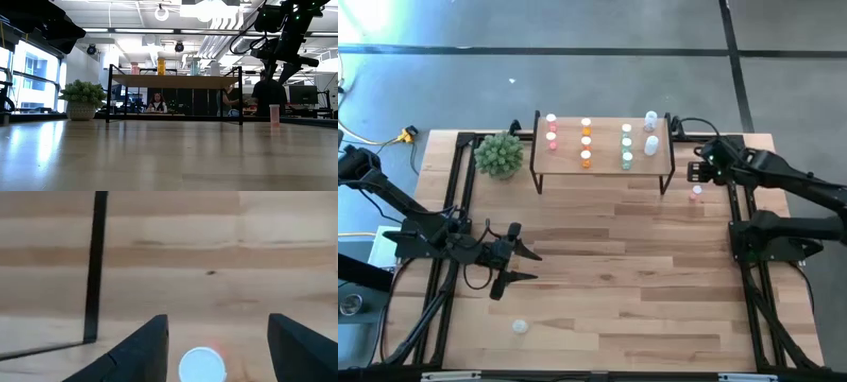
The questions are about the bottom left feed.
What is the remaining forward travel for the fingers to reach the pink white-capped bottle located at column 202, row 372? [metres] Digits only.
0.046
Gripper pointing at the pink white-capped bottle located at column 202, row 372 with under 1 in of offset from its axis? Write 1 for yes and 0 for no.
0
